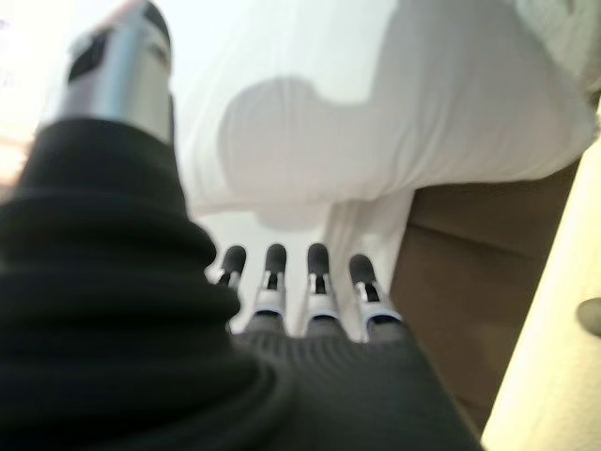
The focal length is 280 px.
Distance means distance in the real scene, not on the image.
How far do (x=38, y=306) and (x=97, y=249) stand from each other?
0.50 inches

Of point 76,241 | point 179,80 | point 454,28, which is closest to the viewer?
point 76,241

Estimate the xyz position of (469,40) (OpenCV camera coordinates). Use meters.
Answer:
(0.171, -0.166, 0.240)

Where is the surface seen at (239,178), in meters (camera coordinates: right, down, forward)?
(-0.044, -0.064, 0.352)

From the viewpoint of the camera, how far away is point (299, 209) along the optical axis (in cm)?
37.4

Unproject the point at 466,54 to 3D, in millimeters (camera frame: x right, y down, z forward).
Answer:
(168, -154, 241)

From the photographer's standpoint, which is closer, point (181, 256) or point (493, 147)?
point (181, 256)

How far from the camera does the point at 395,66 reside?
25.0 centimetres

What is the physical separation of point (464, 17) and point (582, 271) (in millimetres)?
470

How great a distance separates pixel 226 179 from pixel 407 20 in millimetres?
247

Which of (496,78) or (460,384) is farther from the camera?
(460,384)

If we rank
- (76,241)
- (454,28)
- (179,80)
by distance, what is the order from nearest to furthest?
(76,241) → (454,28) → (179,80)

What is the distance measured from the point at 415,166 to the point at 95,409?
30.4 centimetres

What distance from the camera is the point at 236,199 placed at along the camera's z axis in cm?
39.1

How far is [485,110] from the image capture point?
9.73 inches

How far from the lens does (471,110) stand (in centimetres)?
24.8

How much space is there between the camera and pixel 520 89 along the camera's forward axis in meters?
0.244

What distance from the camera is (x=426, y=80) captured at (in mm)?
247

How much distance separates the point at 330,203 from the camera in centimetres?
35.6

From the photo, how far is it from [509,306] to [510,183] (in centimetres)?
16.1

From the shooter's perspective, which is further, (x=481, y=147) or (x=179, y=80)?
(x=179, y=80)

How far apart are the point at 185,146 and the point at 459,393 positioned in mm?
517

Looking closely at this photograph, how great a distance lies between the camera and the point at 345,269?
16.44 inches
